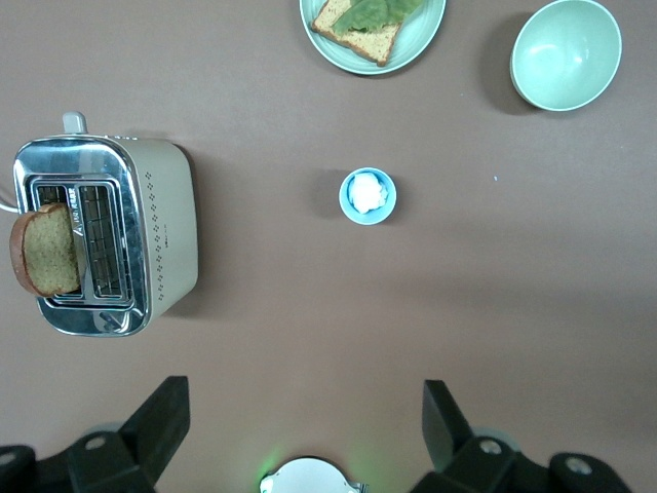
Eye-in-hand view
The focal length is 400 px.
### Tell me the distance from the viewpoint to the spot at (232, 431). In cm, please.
73.6

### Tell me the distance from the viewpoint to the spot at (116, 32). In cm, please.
58.9

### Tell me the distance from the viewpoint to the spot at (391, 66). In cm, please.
56.0

